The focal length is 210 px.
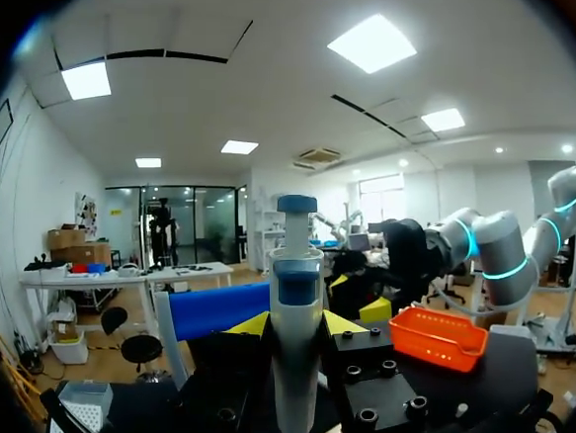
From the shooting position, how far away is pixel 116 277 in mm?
1261

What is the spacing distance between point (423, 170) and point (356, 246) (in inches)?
149.18

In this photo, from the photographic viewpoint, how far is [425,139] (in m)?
3.04

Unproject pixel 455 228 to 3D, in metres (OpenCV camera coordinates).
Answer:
(0.304, 0.015, 0.292)

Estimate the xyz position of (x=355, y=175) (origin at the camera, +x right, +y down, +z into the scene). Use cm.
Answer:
(190.5, -119.5, 571.7)

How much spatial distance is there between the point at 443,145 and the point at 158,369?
493.0 cm

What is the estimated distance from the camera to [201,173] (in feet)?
17.54

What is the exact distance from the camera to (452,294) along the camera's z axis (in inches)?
84.41

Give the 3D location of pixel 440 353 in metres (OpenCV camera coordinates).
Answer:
(0.376, 0.329, 0.330)

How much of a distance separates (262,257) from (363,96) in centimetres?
383.7

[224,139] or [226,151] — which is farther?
[226,151]

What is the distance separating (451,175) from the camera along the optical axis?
151.89 inches

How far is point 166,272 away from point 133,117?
2150 millimetres

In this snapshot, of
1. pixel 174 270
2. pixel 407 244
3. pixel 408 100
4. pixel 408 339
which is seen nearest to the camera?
pixel 407 244

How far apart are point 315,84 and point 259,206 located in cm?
338.7

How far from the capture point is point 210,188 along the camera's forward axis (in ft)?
18.98

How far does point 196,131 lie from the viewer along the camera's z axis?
2.91m

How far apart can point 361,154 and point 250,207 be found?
2855 mm

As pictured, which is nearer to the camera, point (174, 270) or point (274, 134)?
point (174, 270)

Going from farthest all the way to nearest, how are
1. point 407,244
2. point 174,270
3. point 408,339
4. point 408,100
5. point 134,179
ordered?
1. point 134,179
2. point 408,100
3. point 174,270
4. point 408,339
5. point 407,244

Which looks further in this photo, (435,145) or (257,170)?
(257,170)

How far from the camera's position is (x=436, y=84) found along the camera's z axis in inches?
60.18

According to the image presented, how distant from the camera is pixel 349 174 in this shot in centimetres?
561.3
